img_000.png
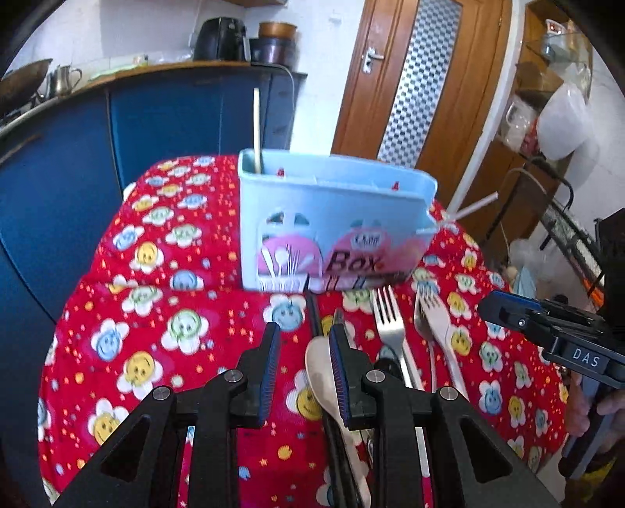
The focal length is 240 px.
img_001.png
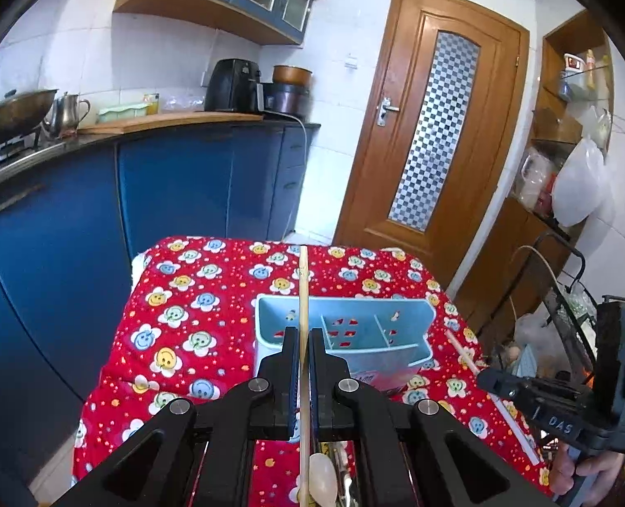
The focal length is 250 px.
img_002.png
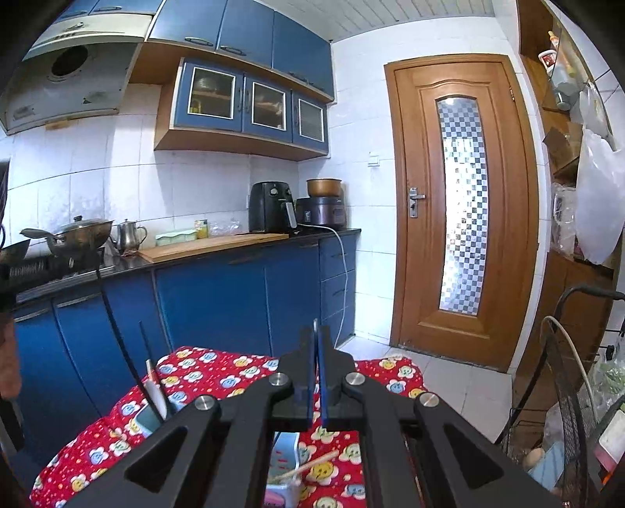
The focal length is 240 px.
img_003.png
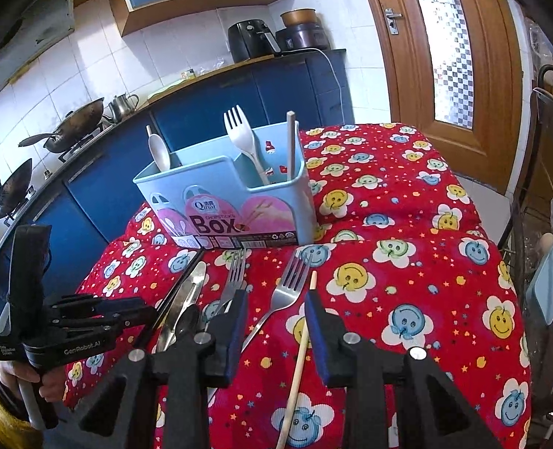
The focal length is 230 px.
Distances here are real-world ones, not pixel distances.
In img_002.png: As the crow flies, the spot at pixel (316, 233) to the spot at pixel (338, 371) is 118.0 centimetres.
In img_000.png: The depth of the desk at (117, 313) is 16.5 centimetres.
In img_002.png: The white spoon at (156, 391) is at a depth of 21.9 centimetres.
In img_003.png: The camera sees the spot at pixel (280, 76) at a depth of 91.6 centimetres.
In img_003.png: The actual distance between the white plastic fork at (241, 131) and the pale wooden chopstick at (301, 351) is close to 20.9 centimetres.
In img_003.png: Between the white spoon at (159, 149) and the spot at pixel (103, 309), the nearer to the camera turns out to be the spot at pixel (103, 309).
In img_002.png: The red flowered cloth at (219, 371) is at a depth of 45.2 centimetres.
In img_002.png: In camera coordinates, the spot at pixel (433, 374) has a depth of 119.5 centimetres.
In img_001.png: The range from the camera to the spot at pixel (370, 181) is 148.7 centimetres.
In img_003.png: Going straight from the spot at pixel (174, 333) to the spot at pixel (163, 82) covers 132.6 centimetres.
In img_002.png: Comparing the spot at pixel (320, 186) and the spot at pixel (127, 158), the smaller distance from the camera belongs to the spot at pixel (127, 158).
